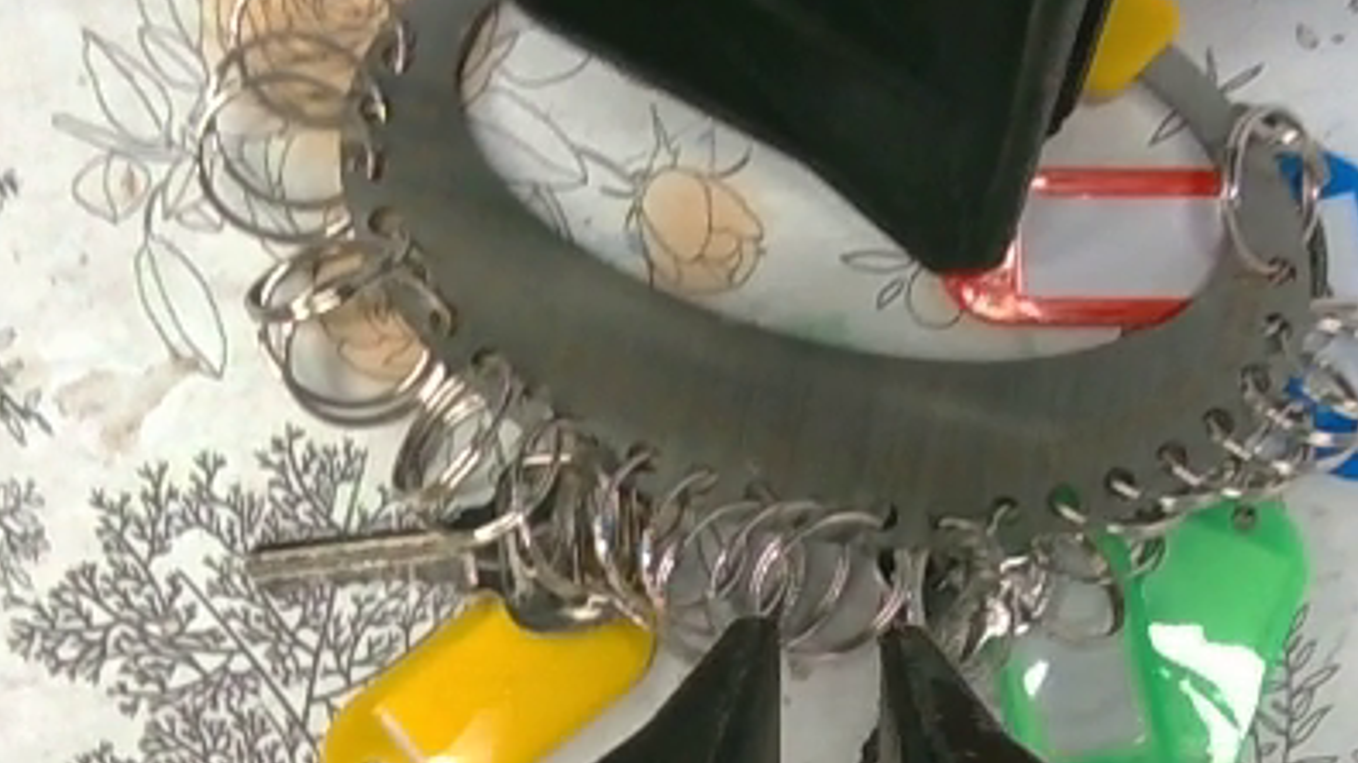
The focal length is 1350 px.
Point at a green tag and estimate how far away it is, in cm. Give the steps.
Position in the image: (1146, 713)
Endpoints: (1125, 589), (1241, 751)
Size in pixels = sqrt((1241 - 1125)^2 + (751 - 589)^2) = 199 px
Real size: about 2.8 cm
Depth = focal length * real size / size in pixels = 1350 * 2.8 / 199 = 19.0 cm
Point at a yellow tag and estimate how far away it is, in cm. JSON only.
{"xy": [489, 695], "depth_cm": 17.5}
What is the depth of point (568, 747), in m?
0.181
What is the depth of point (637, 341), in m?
0.182
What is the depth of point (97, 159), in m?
0.179
